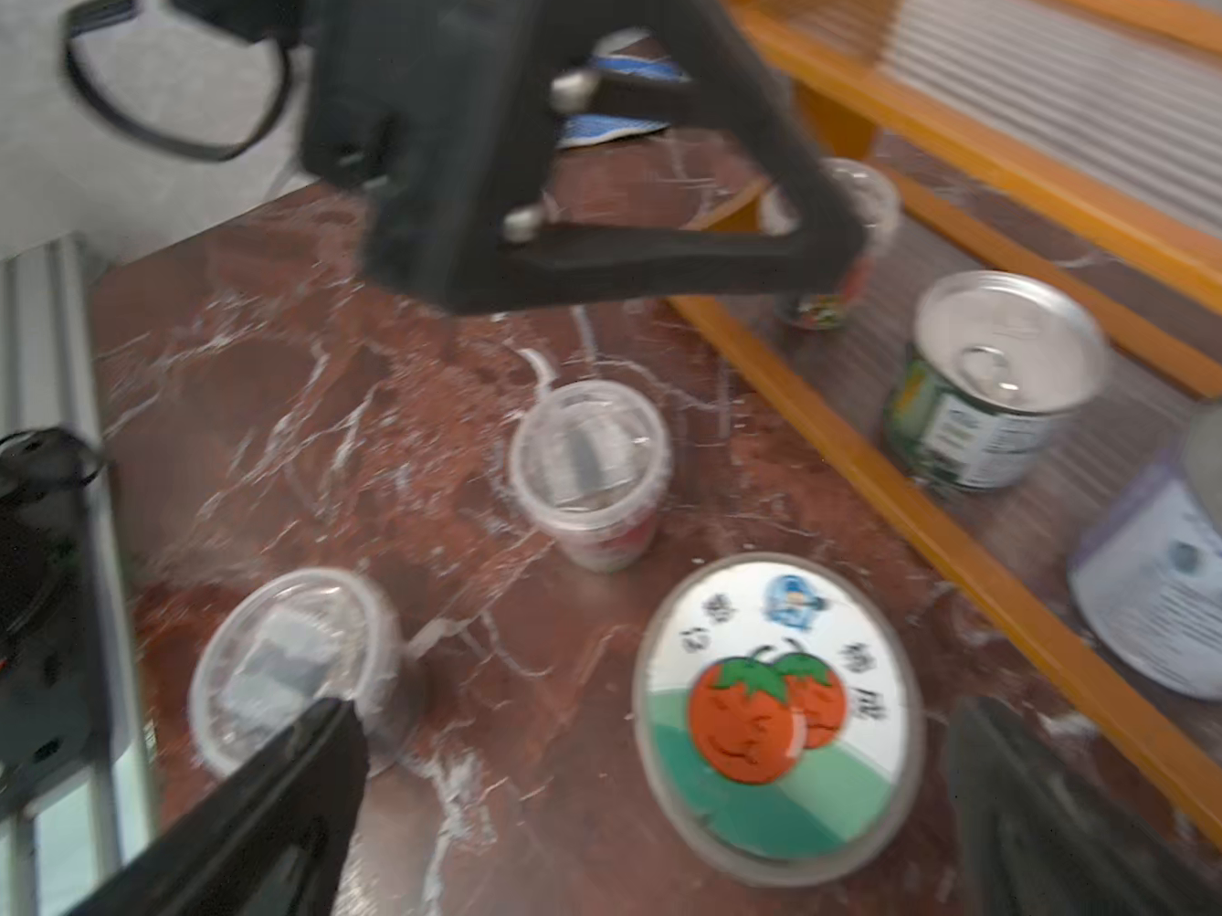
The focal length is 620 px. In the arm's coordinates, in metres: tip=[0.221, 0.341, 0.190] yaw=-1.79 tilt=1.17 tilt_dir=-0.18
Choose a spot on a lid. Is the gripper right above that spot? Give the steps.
Lid: pixel (777, 697)
Going straight down, the gripper lands at: (686, 813)
Gap right in the image ≈ 0.028 m
Gap up in the image ≈ 0.028 m
Image right, in the arm's axes = (cos(yaw), sin(yaw)) = (cos(-1.79), sin(-1.79)) = (-0.217, -0.976)
Image up, in the arm's axes = (-sin(yaw), cos(yaw)) = (0.976, -0.217)
Move = gap right · image right + gap up · image up = 0.028 · (-0.217, -0.976) + 0.028 · (0.976, -0.217) = (0.021, -0.033) m
New position = tip + move = (0.221, 0.341) + (0.021, -0.033) = (0.242, 0.308) m
Distance to move = √(0.021² + (-0.033)²) = 0.039 m
Lined up (within 0.02 m)? 0.039 ≥ 0.02, so no
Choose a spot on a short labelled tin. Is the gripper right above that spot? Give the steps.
Short labelled tin: pixel (1009, 351)
Going straight down, the gripper lands at: (686, 813)
Gap right in the image ≈ 0.143 m
Gap up in the image ≈ 0.156 m
Image right, in the arm's axes = (cos(yaw), sin(yaw)) = (cos(-1.79), sin(-1.79)) = (-0.217, -0.976)
Image up, in the arm's axes = (-sin(yaw), cos(yaw)) = (0.976, -0.217)
Move = gap right · image right + gap up · image up = 0.143 · (-0.217, -0.976) + 0.156 · (0.976, -0.217) = (0.121, -0.173) m
New position = tip + move = (0.221, 0.341) + (0.121, -0.173) = (0.342, 0.168) m
Distance to move = √(0.121² + (-0.173)²) = 0.211 m
Lined up (within 0.02 m)? 0.211 ≥ 0.02, so no
